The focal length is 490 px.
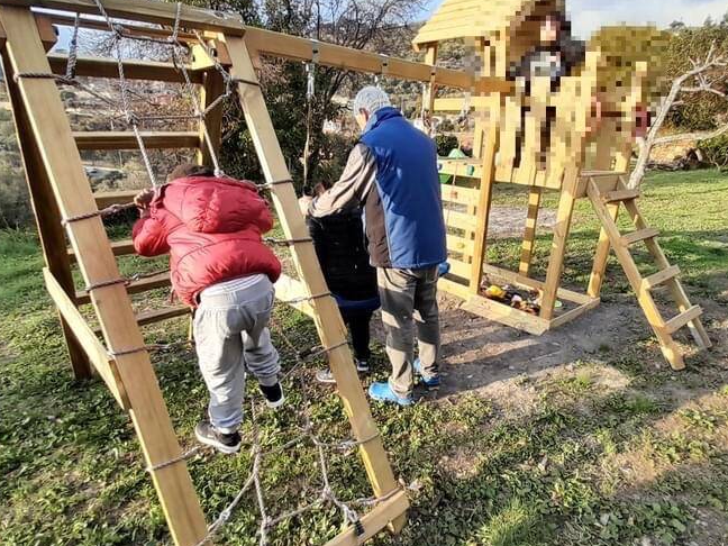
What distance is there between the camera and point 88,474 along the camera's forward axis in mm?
3053

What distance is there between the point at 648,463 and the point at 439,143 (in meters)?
13.0

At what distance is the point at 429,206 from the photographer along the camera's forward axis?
129 inches

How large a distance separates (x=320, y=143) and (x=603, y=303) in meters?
8.64

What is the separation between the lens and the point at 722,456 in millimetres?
2889

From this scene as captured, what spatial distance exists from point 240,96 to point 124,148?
3.77ft

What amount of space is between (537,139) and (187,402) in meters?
3.72

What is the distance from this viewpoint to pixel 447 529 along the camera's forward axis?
2.48 m

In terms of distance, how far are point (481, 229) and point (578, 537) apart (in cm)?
327

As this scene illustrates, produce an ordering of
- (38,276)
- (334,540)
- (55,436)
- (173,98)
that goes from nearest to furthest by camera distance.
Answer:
1. (334,540)
2. (55,436)
3. (38,276)
4. (173,98)

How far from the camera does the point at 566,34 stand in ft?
13.7

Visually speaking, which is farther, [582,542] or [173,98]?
[173,98]

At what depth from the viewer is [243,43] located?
287 cm

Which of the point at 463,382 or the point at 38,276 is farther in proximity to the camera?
the point at 38,276

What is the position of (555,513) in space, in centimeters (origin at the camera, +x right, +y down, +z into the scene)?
(105, 132, 254)

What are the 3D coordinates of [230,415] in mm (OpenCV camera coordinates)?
(-736, 803, 2784)

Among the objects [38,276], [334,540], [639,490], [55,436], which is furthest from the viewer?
[38,276]

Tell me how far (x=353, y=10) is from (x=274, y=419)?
11.2m

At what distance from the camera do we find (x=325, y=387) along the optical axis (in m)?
3.90

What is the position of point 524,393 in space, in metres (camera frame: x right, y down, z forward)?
(1.26, 0.95, 3.70)

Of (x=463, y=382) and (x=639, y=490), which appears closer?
(x=639, y=490)

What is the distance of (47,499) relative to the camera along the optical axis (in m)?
2.87

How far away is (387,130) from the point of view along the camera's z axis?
317 centimetres
